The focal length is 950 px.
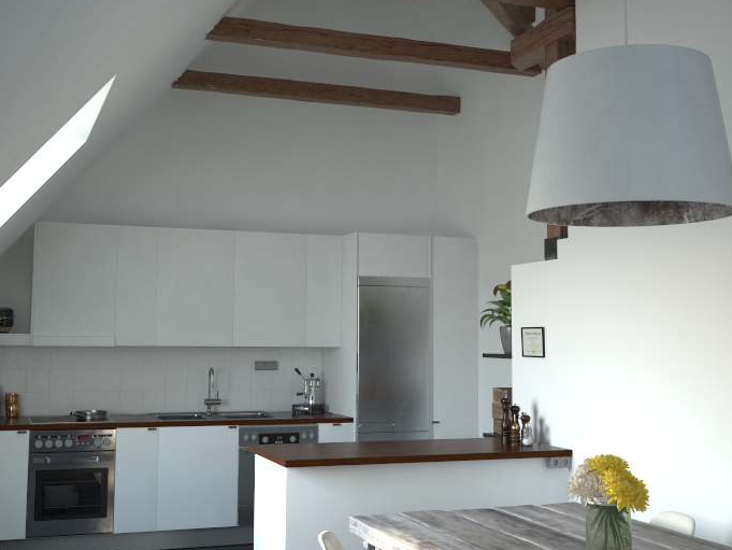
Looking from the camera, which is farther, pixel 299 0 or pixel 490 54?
pixel 299 0

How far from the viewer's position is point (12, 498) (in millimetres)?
6502

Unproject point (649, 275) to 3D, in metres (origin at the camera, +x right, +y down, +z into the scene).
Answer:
(1.42, 0.00, 4.82)

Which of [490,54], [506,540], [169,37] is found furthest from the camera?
[490,54]

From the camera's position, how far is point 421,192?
8.59m

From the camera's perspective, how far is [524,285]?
5.95 m

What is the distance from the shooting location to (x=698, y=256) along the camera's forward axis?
4493mm

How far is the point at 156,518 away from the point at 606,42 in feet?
14.5

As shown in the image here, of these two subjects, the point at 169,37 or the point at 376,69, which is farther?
the point at 376,69

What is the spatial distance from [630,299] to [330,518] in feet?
6.27

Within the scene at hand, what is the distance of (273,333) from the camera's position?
7.53m

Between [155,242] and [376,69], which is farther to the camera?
[376,69]

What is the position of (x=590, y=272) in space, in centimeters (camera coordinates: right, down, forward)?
(124, -1, 529)

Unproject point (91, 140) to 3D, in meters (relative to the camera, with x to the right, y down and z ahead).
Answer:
(-1.57, -0.77, 5.41)

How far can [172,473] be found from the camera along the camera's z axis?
6904 millimetres

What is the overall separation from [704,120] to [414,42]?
12.8ft

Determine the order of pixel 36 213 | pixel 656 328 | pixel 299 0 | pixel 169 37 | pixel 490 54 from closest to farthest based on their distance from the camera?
1. pixel 169 37
2. pixel 656 328
3. pixel 36 213
4. pixel 490 54
5. pixel 299 0

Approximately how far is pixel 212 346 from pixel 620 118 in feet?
16.1

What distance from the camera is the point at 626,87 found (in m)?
2.99

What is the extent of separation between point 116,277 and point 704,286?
4364mm

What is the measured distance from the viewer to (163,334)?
23.7ft

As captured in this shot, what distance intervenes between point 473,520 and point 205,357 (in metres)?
4.18

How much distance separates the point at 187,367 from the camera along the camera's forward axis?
25.4ft
